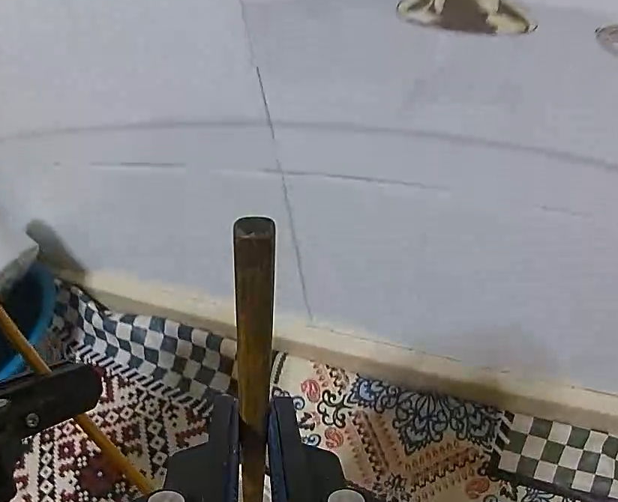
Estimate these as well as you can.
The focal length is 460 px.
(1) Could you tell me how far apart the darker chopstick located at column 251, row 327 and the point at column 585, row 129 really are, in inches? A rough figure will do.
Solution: Approximately 6 in.
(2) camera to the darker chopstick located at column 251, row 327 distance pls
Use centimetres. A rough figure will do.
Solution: Approximately 10 cm.
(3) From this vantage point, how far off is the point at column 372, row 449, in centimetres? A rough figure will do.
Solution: Approximately 29 cm.
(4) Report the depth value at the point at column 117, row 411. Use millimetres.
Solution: Approximately 339 mm.
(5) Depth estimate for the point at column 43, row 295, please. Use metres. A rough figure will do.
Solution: Approximately 0.38 m.
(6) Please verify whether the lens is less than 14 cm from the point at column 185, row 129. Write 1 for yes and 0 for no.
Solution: 0
